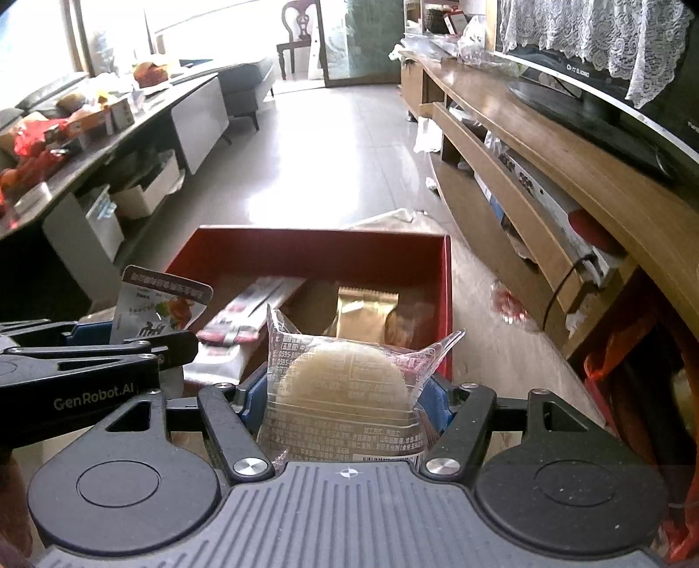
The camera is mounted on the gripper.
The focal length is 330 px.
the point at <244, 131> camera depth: 157.6 cm
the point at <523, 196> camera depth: 40.1 cm
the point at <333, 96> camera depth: 196.6 cm
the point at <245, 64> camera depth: 125.0 cm
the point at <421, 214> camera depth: 42.9 cm
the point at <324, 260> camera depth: 33.7 cm
